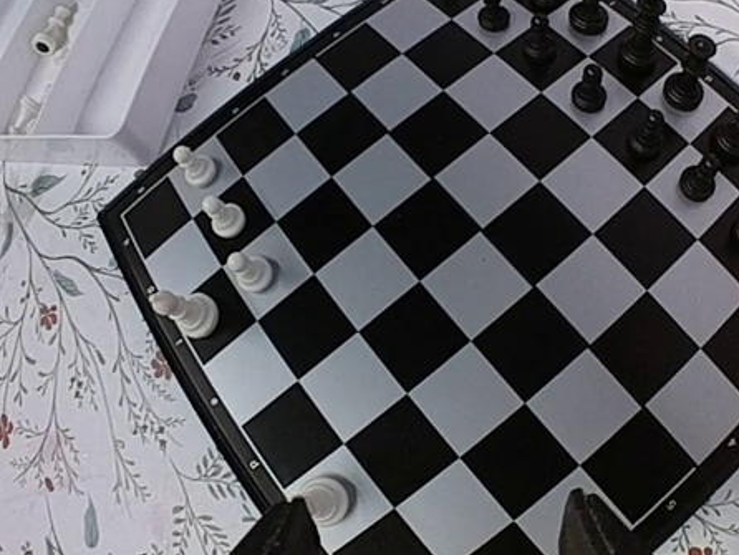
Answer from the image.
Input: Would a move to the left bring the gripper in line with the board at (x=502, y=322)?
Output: No
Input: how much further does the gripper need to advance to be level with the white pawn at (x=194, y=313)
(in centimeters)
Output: 13 cm
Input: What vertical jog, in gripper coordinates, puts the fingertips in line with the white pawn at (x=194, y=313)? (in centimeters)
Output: Down: 4 cm
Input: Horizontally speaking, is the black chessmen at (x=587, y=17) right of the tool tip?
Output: Yes
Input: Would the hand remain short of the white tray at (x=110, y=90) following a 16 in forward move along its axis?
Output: No
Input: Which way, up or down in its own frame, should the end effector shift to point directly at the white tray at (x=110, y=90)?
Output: Up
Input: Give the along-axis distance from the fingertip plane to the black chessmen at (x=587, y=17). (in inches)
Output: 8 in
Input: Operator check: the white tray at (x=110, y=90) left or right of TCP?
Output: Left
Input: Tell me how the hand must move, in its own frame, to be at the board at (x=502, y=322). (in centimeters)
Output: Right: 3 cm, then down: 3 cm, then forward: 12 cm
